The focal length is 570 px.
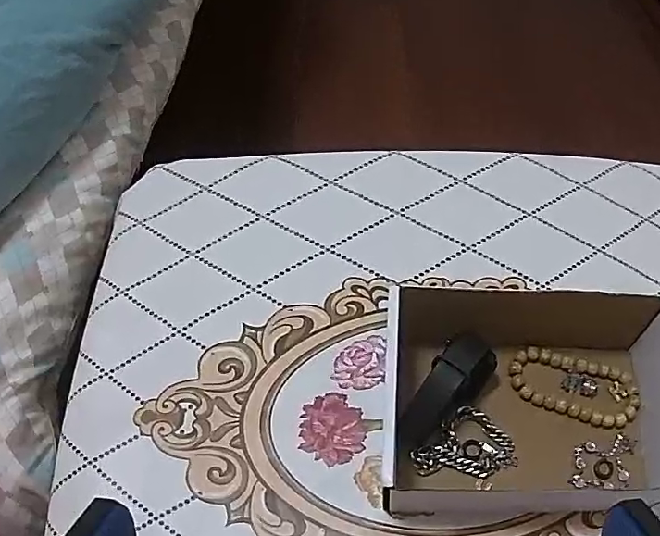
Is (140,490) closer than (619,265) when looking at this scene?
Yes

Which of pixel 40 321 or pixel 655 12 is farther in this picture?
pixel 655 12

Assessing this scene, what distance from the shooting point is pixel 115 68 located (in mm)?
581

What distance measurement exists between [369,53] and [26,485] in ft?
3.90

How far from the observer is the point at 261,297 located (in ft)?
1.36

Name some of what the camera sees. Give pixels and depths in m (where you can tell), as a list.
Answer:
- white cardboard box (546, 496): 0.268 m
- black band (449, 380)
- beige bead bracelet (574, 394)
- silver chain (463, 450)

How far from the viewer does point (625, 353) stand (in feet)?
1.19

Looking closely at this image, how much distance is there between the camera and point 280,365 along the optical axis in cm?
38.4

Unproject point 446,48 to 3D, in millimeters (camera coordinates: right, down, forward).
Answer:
(273, -538, 1289)

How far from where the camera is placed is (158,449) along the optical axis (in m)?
0.36

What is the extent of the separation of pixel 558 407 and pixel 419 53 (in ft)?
3.68

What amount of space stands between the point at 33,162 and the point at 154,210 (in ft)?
0.41

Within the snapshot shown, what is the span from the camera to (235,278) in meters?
0.43

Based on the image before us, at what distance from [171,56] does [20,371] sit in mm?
435

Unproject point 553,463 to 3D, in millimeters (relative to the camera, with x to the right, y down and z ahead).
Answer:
(143, 123, 328)

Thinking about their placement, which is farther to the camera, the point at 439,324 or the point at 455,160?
the point at 455,160

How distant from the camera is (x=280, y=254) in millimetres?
434

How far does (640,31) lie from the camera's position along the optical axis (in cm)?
133.8
